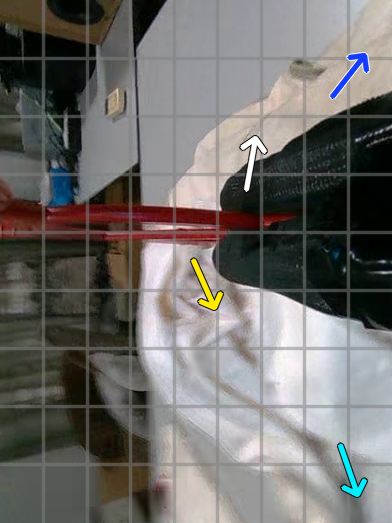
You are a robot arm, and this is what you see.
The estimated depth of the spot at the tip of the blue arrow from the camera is 18.2 cm.
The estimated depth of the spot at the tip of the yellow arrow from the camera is 31.9 cm.
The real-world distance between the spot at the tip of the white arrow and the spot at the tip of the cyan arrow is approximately 29.8 cm.
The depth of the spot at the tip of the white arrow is 26.0 cm.
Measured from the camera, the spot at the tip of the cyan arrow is 30.3 cm away.
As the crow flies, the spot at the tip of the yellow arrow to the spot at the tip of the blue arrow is 20.9 cm.
